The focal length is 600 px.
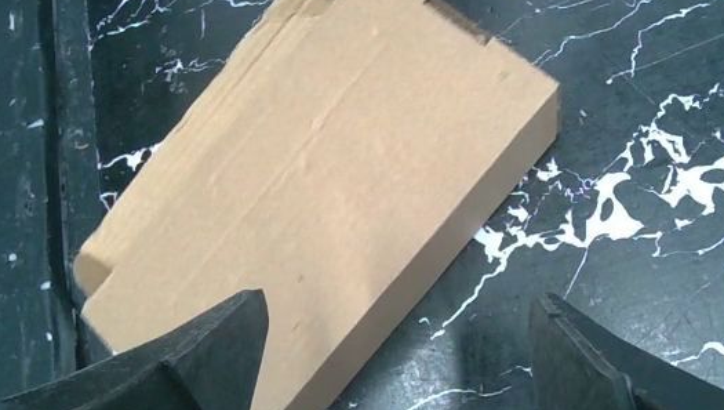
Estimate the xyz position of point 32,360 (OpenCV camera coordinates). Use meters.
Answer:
(-0.168, 0.080, 0.320)

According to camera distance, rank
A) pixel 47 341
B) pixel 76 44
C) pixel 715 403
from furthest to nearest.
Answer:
pixel 76 44 → pixel 47 341 → pixel 715 403

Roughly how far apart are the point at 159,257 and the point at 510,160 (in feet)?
0.458

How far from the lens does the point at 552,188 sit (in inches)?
9.61

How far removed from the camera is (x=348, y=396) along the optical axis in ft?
0.828

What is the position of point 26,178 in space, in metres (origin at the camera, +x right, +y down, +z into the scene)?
(-0.186, -0.014, 0.354)

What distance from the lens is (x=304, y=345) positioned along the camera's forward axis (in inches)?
8.23

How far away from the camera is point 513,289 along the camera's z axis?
23.9cm

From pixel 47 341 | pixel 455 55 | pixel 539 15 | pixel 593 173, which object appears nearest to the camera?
pixel 455 55

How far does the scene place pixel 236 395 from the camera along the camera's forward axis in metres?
0.128

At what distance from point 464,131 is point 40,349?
250 mm

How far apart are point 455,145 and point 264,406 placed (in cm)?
11.2

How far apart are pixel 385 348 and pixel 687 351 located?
11.9cm

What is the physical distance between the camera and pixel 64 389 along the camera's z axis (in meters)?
0.089

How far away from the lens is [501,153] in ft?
0.668

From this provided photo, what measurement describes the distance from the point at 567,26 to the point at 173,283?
0.647 ft

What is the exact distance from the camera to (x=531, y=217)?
0.244 m

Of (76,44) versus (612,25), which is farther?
(76,44)

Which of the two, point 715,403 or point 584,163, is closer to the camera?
point 715,403

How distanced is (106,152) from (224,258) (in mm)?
143

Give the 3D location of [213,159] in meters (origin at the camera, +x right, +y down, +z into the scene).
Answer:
(-0.057, -0.017, 0.242)

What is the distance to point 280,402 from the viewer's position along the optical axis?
20.7cm

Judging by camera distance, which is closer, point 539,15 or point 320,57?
point 320,57
